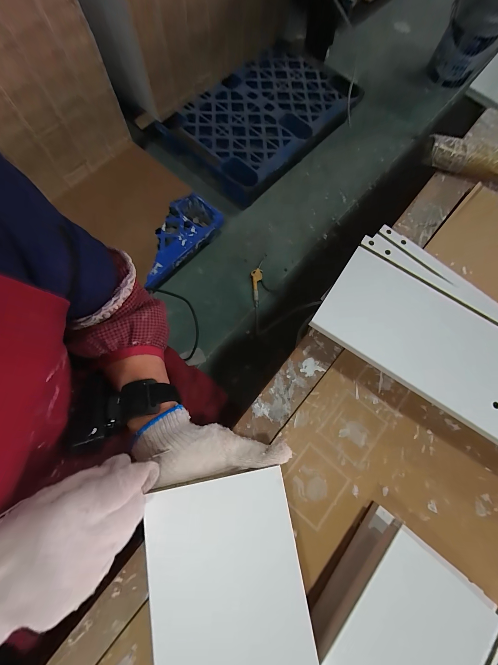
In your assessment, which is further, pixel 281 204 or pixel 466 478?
pixel 281 204

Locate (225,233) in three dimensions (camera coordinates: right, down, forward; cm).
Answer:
(-11.3, -47.7, 121.3)

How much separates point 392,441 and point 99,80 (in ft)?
4.514

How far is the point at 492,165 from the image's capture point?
373 millimetres

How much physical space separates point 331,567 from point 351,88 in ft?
5.469

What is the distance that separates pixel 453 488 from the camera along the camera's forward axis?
0.920ft

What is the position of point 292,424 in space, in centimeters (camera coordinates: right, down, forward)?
(5.1, 10.7, 29.3)

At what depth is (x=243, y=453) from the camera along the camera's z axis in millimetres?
230

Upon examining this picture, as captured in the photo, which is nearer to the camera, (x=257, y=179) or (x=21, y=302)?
(x=21, y=302)

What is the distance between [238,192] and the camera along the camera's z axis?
1208mm

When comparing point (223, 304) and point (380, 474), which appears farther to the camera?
point (223, 304)

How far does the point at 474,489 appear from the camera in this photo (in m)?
0.281

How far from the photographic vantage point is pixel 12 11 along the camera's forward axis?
67.1cm

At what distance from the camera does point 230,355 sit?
3.642 feet

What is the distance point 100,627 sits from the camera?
24.0cm

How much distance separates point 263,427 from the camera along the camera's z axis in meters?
0.295

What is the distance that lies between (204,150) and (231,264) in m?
0.551

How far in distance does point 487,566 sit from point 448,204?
457mm

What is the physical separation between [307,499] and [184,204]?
1.223 m

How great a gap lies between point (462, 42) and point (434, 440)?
93.97 inches

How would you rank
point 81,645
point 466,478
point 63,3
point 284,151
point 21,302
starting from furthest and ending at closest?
point 284,151 > point 63,3 > point 466,478 > point 81,645 > point 21,302

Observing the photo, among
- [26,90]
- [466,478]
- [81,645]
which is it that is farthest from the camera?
[26,90]

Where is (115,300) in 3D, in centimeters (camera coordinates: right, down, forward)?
(-13.8, -3.3, 26.1)
